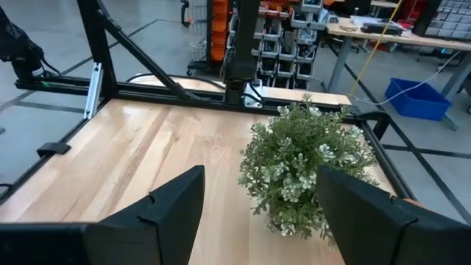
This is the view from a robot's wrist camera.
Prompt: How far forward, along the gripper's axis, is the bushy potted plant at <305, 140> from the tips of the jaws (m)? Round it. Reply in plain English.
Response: Projected onto the approach axis, the distance from the fingertips to the bushy potted plant at <305, 140> comes to 0.18 m.

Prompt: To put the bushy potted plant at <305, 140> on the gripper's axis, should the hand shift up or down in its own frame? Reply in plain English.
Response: To aim directly at the bushy potted plant at <305, 140>, the end effector must shift, in its own frame, down.

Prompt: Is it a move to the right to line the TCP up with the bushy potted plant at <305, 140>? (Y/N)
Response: Y

